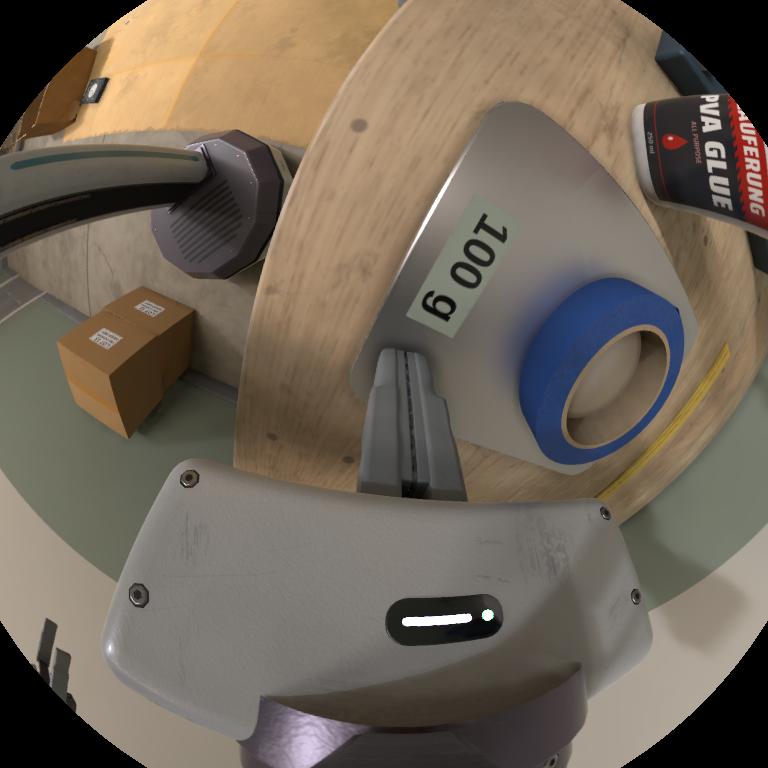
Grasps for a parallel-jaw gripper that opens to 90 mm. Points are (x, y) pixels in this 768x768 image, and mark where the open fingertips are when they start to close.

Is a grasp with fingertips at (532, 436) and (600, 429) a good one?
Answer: No

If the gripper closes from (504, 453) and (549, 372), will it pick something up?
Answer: No

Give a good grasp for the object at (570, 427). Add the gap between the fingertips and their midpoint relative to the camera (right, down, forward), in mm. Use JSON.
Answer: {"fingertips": [[530, 449], [576, 405]], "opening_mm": 42, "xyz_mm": [105, 28, 144]}

